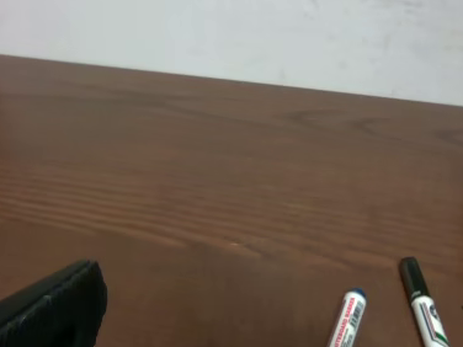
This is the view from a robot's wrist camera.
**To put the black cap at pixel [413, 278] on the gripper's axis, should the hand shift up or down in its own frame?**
Down.

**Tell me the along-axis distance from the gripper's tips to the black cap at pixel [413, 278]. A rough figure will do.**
15 cm.

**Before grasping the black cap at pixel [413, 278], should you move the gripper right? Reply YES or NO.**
YES.

